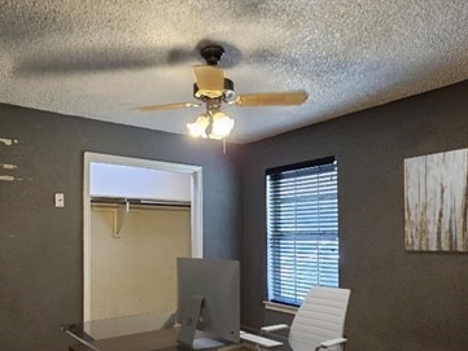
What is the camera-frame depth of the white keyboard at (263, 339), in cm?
225.6
